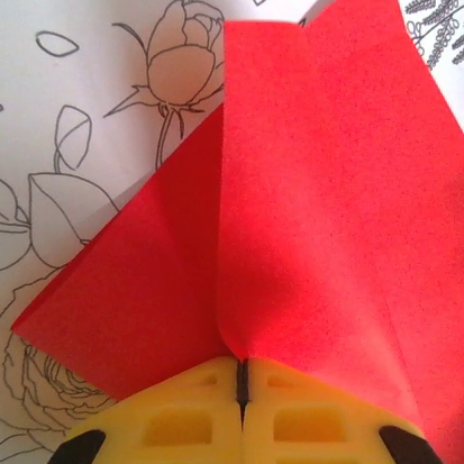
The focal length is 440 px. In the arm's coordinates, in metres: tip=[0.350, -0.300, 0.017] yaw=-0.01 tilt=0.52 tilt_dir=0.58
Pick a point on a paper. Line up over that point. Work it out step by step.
Paper: pixel (342, 208)
Where the gripper would land: (239, 377)
Offset right in the image ~ 0.024 m
Offset up in the image ~ 0.035 m
Image right, in the arm's axes = (cos(yaw), sin(yaw)) = (cos(-0.01), sin(-0.01)) = (1.000, -0.010)
Image up, in the arm's axes = (-sin(yaw), cos(yaw)) = (0.010, 1.000)
Move = offset right * image right + offset up * image up = 0.024 * (1.000, -0.010) + 0.035 * (0.010, 1.000) = (0.024, 0.035) m
New position = tip + move = (0.350, -0.300) + (0.024, 0.035) = (0.374, -0.265) m
Distance to move = sqrt(0.024**2 + 0.035**2) = 0.042 m
Lined up before moving (within 0.02 m)? 0.042 >= 0.02, so no
